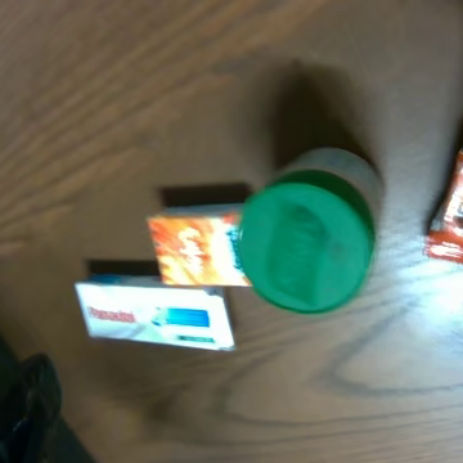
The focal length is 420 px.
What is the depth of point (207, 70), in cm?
25.9
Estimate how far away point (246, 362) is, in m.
0.335
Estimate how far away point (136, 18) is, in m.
0.262
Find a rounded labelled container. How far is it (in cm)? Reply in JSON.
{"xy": [311, 216], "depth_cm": 18.3}
